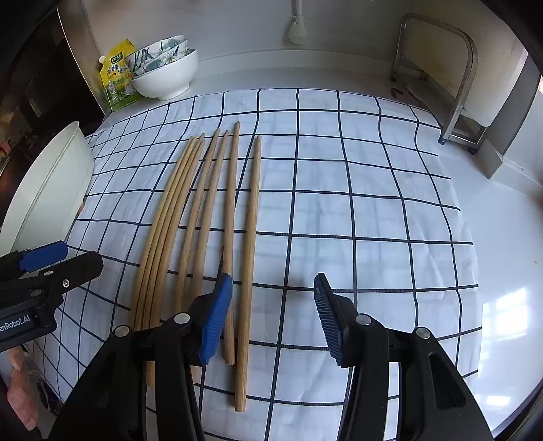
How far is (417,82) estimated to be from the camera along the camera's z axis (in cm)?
24.6

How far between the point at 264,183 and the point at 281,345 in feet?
0.418

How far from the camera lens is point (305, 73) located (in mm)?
298

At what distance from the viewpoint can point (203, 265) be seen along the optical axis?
145mm

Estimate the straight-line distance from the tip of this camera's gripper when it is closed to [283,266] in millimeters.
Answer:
18

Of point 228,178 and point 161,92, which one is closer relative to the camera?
point 228,178

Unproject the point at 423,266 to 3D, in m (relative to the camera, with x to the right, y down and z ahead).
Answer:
(0.115, 0.027, 0.127)

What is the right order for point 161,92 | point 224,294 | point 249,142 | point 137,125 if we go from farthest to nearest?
point 161,92 → point 137,125 → point 249,142 → point 224,294

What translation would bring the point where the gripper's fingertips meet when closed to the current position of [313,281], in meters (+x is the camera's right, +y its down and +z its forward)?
(0.026, -0.003, 0.005)

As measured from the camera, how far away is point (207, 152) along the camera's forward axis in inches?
7.81

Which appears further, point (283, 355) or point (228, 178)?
point (228, 178)

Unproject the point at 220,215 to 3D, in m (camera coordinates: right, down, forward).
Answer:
(-0.042, -0.013, 0.164)

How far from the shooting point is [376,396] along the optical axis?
39 mm

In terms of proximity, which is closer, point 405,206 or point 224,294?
point 224,294

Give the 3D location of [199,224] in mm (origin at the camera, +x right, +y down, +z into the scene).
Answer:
(-59, -6, 161)

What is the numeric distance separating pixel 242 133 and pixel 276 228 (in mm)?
125

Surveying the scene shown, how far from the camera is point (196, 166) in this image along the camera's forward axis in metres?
0.192

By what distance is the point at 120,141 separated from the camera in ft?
0.807

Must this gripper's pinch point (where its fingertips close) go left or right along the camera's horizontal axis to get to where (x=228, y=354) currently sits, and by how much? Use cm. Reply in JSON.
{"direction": "left", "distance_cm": 2.9}

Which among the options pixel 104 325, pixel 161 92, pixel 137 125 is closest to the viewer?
pixel 104 325

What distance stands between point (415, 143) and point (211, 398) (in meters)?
0.310

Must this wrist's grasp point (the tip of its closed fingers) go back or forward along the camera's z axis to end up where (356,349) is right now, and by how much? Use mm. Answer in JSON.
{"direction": "back", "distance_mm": 65}

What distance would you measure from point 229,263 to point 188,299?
39 mm

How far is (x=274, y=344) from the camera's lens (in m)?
0.117

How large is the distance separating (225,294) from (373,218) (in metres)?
0.121

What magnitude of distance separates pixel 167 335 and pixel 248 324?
6.6 cm

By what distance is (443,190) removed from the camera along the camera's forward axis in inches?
6.09
